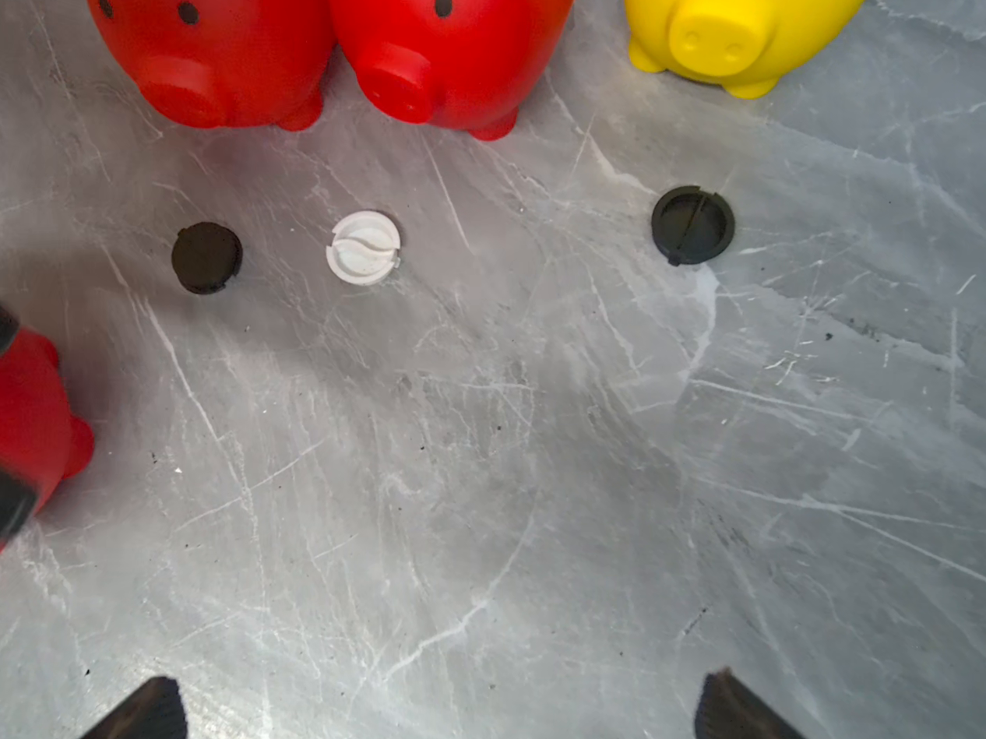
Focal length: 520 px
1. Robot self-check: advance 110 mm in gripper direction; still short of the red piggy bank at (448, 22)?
yes
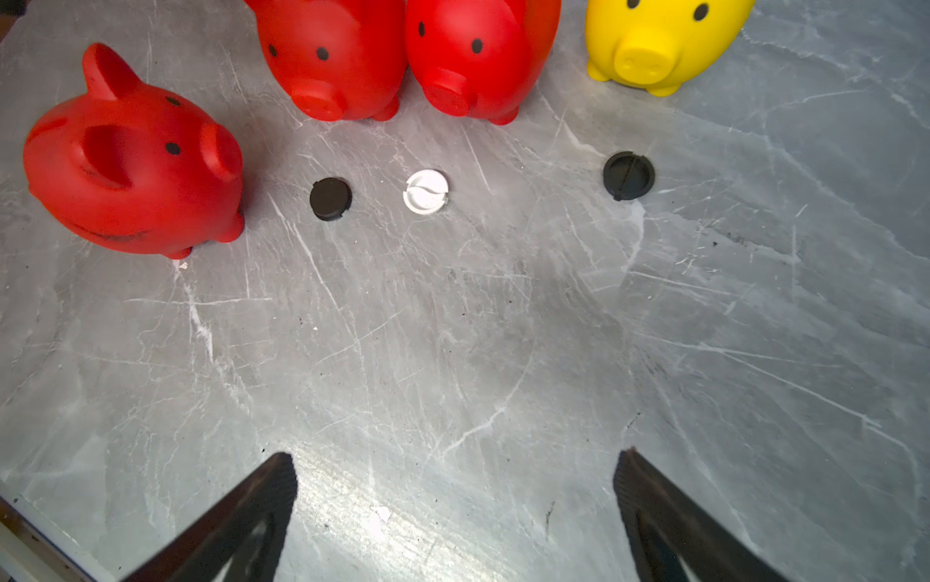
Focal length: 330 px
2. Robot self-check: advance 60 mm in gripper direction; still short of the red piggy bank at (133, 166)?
yes
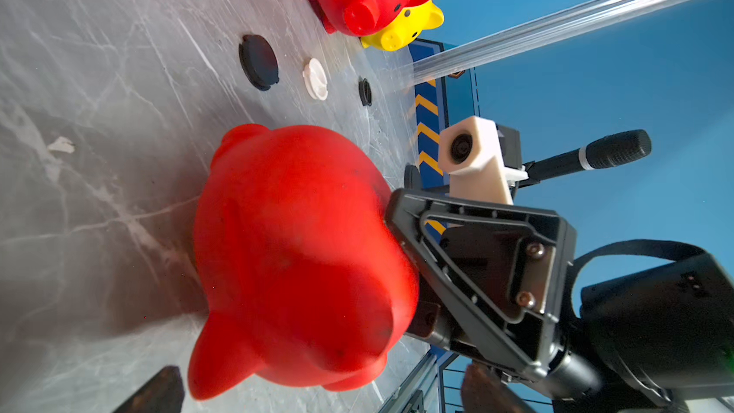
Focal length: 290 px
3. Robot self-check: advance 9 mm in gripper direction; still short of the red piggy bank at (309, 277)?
yes
